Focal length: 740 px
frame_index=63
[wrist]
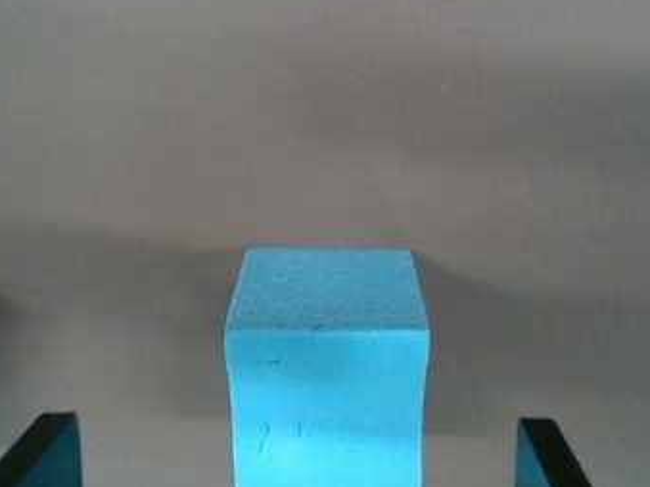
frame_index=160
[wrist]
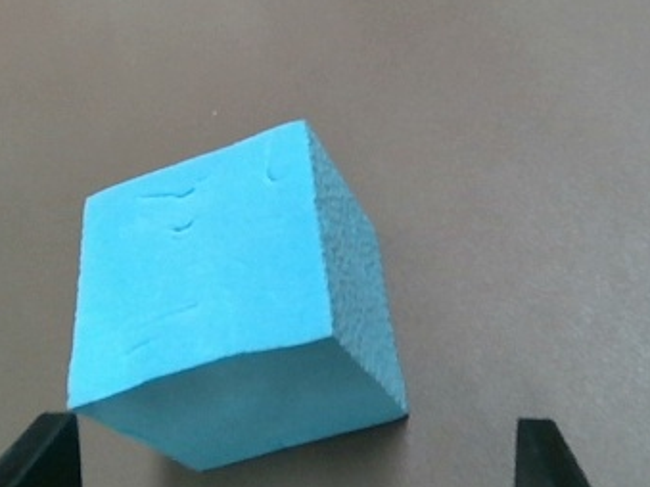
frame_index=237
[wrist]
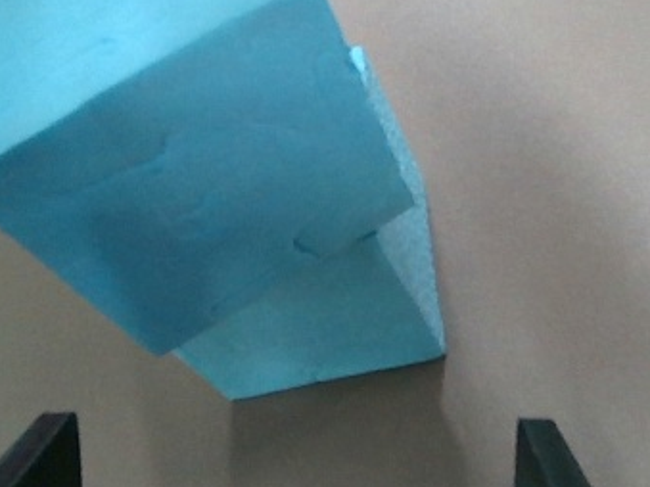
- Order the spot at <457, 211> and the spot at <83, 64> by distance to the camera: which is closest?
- The spot at <83, 64>.
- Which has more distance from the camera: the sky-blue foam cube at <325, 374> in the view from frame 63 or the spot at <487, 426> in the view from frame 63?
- The spot at <487, 426> in the view from frame 63.
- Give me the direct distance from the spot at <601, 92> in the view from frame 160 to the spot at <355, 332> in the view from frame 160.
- Around 118 millimetres.
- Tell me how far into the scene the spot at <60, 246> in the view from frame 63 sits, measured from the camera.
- Around 270 millimetres.
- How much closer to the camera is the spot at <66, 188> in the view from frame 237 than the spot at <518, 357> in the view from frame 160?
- 85 millimetres.
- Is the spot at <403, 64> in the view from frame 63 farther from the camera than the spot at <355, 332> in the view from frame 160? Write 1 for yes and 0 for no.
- 1
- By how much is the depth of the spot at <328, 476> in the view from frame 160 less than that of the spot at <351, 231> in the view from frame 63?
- 61 millimetres.
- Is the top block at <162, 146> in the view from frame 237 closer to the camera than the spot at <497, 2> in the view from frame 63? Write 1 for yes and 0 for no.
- 1
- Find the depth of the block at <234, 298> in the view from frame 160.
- Around 168 millimetres.
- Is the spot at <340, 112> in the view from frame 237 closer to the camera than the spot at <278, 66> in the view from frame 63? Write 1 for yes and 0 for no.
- 1
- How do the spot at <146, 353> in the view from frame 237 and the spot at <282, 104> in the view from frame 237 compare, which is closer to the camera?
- The spot at <282, 104> in the view from frame 237.
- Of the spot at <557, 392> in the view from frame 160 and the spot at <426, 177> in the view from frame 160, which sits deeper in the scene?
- The spot at <426, 177> in the view from frame 160.
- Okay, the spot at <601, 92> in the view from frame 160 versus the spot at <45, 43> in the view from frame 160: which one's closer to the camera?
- The spot at <601, 92> in the view from frame 160.
